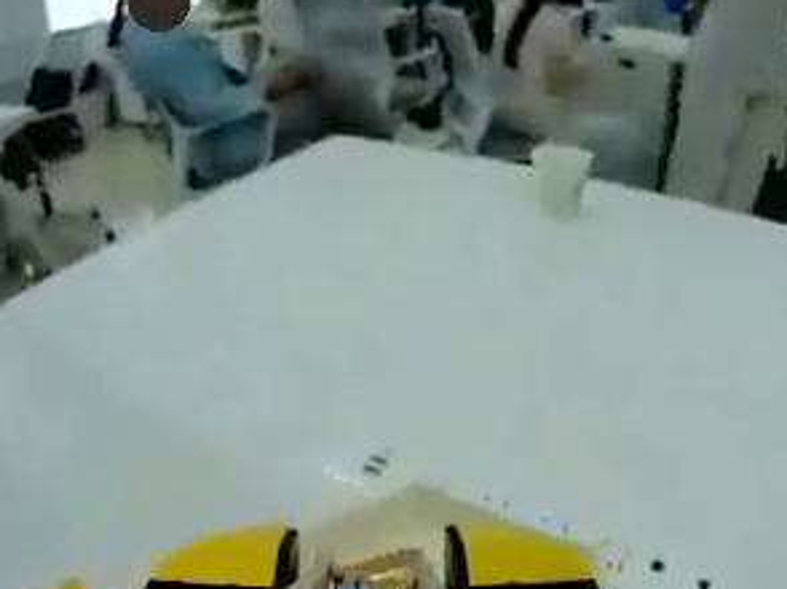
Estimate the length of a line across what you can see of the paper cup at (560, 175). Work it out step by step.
True size ≈ 9.0 cm
Opposite edges: (560, 145), (560, 218)
Apparent size = 218 − 145 = 73 px
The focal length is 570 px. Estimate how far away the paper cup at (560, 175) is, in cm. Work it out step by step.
Distance = focal length × true size / apparent size = 570 × 9.0 / 73 = 70.3 cm
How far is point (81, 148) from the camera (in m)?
2.196
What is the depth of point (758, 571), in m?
0.252
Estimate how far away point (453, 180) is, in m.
0.815
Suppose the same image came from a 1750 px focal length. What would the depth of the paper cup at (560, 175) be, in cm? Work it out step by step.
Distance = focal length × true size / apparent size = 1750 × 9.0 / 73 = 215.8 cm
